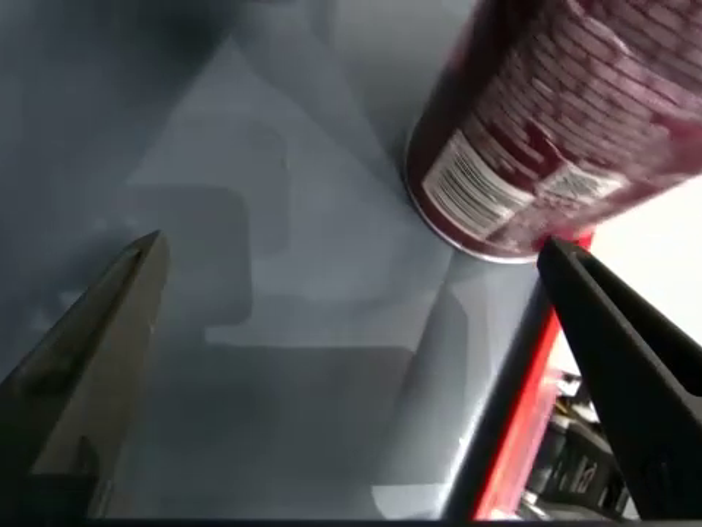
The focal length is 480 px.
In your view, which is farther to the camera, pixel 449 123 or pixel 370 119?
pixel 370 119

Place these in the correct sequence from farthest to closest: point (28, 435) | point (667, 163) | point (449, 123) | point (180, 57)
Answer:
point (180, 57), point (449, 123), point (667, 163), point (28, 435)

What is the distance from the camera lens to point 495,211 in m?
0.131

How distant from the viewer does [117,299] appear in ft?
0.310

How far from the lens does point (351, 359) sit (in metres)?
0.145

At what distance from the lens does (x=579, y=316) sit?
11.0 centimetres

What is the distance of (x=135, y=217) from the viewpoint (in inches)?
5.89

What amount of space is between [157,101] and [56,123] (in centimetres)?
3.4

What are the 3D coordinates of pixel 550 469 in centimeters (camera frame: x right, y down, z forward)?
(6.2, 6.4, 15.1)

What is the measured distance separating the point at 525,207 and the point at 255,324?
0.083 metres

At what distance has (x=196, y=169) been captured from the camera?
0.156m

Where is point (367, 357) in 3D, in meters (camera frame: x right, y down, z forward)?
(0.005, 0.029, 0.145)

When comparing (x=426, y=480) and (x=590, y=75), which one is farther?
(x=426, y=480)

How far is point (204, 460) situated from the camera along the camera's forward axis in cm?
13.2

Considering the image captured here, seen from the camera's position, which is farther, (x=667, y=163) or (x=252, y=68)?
(x=252, y=68)

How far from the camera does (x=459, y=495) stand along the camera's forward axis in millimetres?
141

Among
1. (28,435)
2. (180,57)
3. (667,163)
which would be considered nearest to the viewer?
(28,435)

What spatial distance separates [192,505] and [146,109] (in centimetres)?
12.7

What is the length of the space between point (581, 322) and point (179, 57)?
15.2 centimetres

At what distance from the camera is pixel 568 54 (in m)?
0.085

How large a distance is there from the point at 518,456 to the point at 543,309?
4.7 cm

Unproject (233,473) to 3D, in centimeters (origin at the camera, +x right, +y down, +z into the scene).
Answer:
(-3.3, 6.0, 13.2)

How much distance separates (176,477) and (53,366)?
66mm
